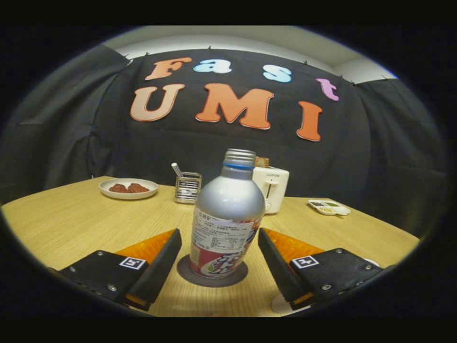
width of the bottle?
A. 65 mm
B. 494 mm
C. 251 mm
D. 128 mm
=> A.
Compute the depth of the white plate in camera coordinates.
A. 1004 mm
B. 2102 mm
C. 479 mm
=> C.
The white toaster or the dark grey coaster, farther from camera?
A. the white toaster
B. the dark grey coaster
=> A.
